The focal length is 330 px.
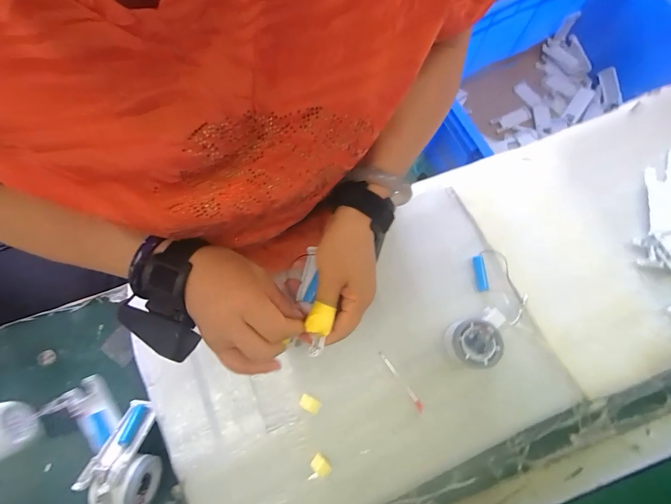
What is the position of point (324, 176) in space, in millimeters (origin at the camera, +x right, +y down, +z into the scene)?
(-8, -56, 246)

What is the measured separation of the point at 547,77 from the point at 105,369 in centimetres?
116.1

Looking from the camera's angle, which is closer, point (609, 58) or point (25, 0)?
point (25, 0)

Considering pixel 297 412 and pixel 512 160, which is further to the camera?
pixel 512 160

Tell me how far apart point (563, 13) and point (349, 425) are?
3.339 feet

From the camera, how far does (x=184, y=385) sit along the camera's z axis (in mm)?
430

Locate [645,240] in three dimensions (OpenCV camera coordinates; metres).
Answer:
(0.438, -0.017, 0.464)

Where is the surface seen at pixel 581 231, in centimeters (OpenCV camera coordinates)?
(35.6, -3.0, 47.5)

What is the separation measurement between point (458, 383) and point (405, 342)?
0.082m

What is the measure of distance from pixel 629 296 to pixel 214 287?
1.751 ft

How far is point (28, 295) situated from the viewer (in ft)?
2.209

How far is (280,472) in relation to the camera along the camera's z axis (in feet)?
1.349

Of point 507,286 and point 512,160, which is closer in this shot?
point 507,286

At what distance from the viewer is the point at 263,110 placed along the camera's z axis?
207mm

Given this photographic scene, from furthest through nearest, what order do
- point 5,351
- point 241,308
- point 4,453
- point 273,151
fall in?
point 5,351 > point 4,453 > point 241,308 > point 273,151

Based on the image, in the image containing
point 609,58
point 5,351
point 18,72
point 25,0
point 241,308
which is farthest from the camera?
point 609,58

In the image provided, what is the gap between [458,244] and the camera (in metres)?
0.478

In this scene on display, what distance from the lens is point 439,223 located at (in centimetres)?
48.4

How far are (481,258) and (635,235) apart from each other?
0.223 m

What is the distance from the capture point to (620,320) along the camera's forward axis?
0.442 m

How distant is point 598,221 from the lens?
0.480m

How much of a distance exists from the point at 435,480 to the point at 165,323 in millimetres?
372

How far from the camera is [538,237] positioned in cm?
47.4
